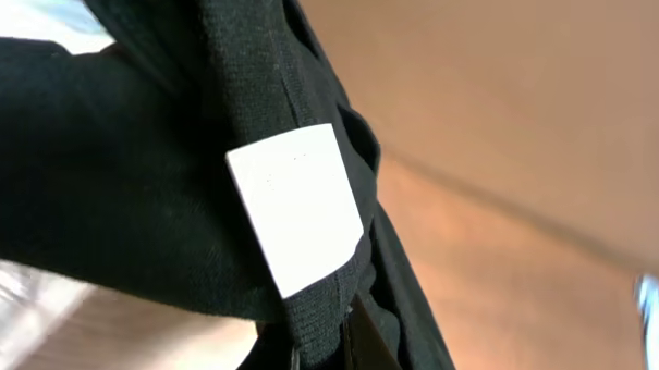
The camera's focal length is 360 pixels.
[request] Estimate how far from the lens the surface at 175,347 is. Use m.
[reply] It's roughly 0.327 m from the lens.
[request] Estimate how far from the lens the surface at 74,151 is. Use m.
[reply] It's roughly 0.084 m from the lens.
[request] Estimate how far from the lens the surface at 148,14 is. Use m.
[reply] It's roughly 0.079 m from the lens.
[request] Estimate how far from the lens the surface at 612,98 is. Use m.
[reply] It's roughly 0.265 m from the lens.
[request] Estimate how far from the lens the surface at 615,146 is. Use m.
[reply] It's roughly 0.317 m from the lens.
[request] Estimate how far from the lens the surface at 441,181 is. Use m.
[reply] It's roughly 0.504 m from the lens.
